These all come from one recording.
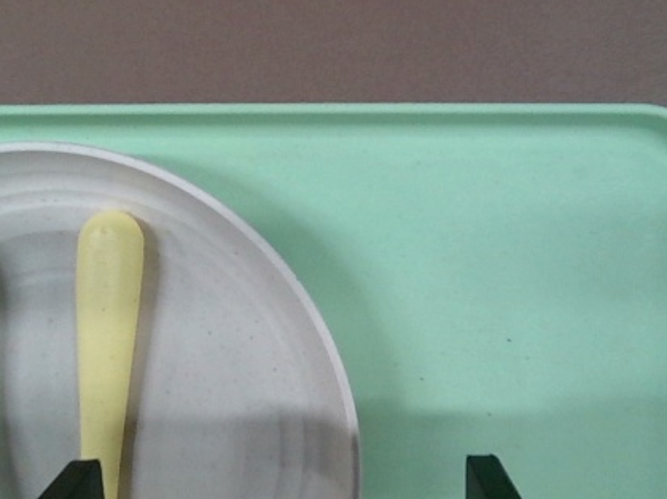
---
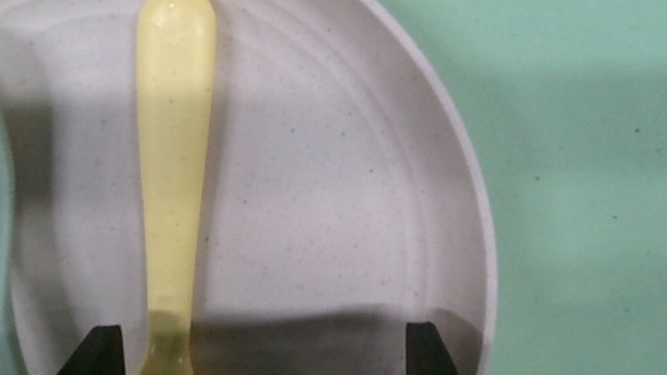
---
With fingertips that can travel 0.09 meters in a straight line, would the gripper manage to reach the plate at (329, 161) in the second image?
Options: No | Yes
Yes
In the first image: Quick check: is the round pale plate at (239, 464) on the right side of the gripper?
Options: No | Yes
No
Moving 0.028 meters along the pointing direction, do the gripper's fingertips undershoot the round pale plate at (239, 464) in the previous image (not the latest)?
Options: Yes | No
Yes
